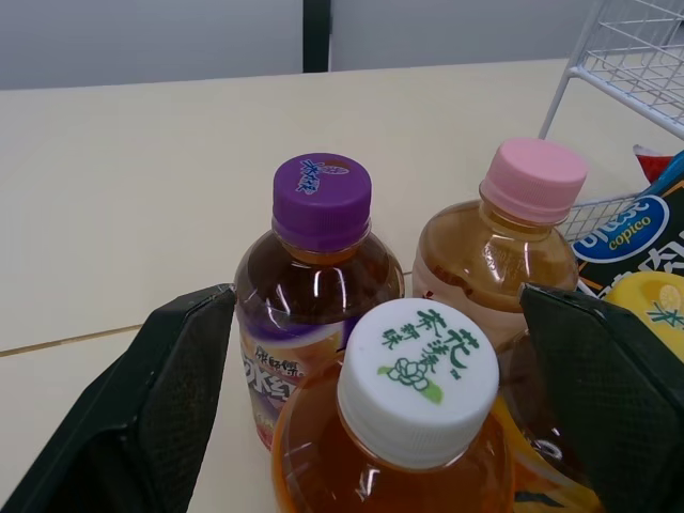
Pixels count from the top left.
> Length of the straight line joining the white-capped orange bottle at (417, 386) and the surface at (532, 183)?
0.086 meters
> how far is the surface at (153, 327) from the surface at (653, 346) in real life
0.083 meters
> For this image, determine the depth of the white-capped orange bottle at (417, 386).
0.072 meters
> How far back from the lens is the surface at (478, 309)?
0.147 meters
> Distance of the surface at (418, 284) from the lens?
0.171 meters
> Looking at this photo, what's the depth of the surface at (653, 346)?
0.067 meters
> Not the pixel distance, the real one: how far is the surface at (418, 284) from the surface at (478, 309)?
0.030 meters
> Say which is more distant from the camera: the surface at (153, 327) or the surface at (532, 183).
the surface at (532, 183)
